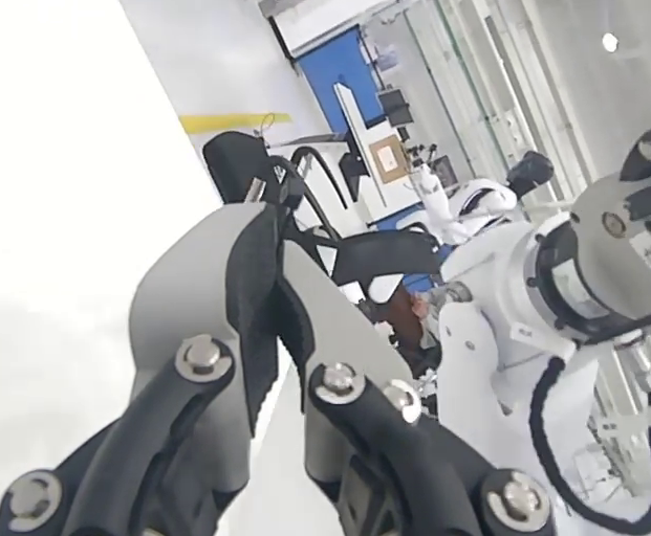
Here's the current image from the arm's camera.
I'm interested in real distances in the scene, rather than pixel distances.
Straight-line distance, the spot at (x=468, y=464) to the spot at (x=159, y=133): 60.1 cm.
The distance of the spot at (x=192, y=377) from the spot at (x=86, y=155) is about 41.6 cm.
Out of the spot at (x=86, y=155) and the spot at (x=159, y=133), the one further from the camera is the spot at (x=159, y=133).
Depth-wise, of the spot at (x=468, y=464) and the spot at (x=230, y=226), the nearer is the spot at (x=468, y=464).
The distance between the lens and the spot at (x=82, y=498) is 6.6 cm.
Measured in 3D, the distance from the spot at (x=463, y=493) to the spot at (x=230, y=226) is 6.9 cm.
By my estimate, the spot at (x=192, y=377) is 8.5 cm from the camera.
The spot at (x=463, y=493) is at a depth of 7.4 cm.
